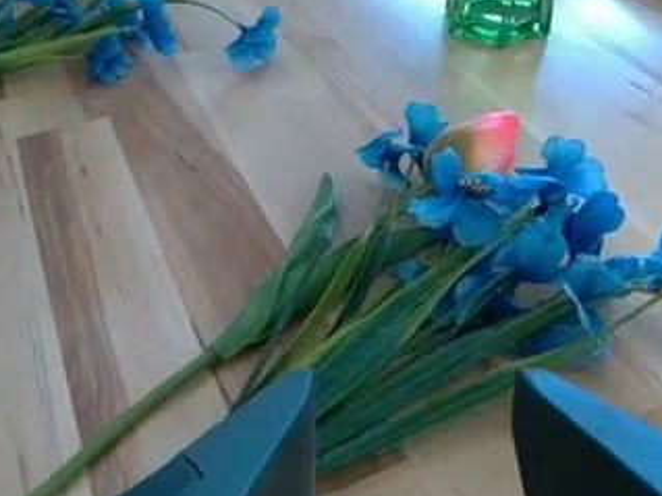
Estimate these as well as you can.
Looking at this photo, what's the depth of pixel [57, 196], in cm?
Roughly 29.4 centimetres.
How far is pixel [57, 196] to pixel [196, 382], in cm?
Roughly 12.3 centimetres.
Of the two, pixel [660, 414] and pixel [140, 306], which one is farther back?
Pixel [140, 306].
